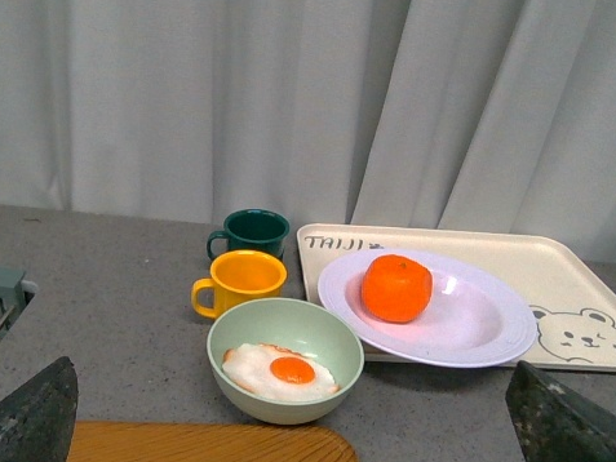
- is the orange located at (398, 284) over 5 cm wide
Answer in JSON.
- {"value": true}
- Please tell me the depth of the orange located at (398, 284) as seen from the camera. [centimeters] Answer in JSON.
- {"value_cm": 53.6}
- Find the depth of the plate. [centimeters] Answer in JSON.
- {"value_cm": 57.2}
